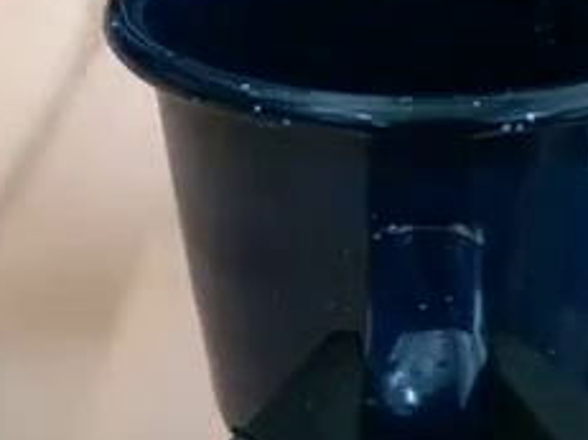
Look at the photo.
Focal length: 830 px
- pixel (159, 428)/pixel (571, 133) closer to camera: pixel (571, 133)
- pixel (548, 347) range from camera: 11.2 centimeters
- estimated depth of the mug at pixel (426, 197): 10.0 centimeters
